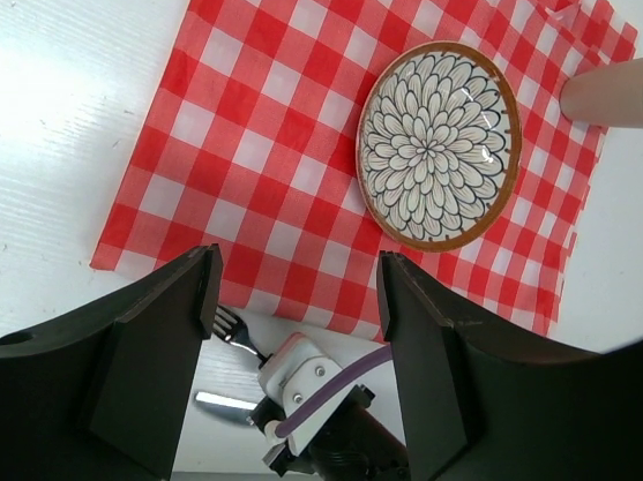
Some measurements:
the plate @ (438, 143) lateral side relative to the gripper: Right.
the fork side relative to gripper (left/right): Left.
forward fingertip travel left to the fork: 9.3 cm.
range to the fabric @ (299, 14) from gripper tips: 30.8 cm.
